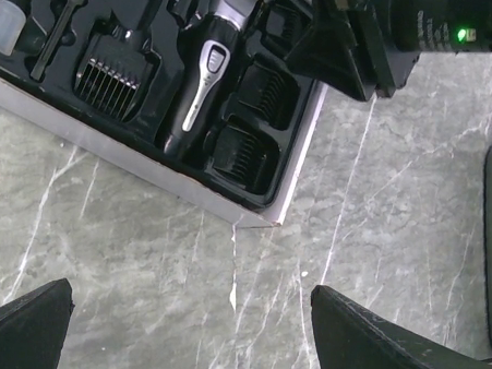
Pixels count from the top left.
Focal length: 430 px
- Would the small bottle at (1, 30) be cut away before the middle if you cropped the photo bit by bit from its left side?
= yes
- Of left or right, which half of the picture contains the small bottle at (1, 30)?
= left
